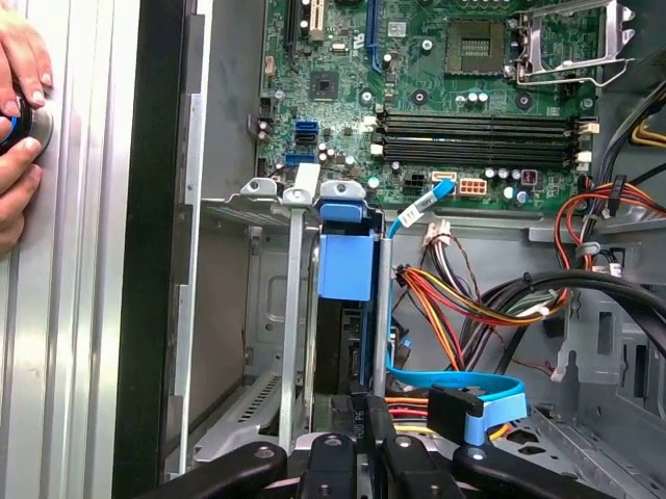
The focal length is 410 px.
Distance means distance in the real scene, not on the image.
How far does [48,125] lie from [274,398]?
298 mm

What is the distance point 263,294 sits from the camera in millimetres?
326

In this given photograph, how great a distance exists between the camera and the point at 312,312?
174mm

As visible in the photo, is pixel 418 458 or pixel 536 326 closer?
pixel 418 458

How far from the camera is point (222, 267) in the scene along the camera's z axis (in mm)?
262

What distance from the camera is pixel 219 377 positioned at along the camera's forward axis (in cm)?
25.1

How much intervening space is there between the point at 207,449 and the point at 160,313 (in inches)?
2.75

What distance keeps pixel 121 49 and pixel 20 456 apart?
357mm

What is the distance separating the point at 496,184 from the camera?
0.30 m

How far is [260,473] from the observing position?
9.5cm

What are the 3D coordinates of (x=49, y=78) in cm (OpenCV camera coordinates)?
(-23.8, -14.8, 34.1)

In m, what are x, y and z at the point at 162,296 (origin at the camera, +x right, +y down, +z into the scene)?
(-0.065, 0.016, 0.157)

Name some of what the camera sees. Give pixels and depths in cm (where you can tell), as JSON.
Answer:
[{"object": "blue data cable", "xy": [474, 401]}, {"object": "disk", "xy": [343, 268], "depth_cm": 16.7}]

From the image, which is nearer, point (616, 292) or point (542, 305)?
point (616, 292)

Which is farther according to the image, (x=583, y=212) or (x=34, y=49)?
(x=34, y=49)

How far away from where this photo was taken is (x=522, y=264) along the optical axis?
0.30 meters

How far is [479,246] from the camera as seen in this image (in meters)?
0.31

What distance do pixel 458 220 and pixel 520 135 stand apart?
0.07 m
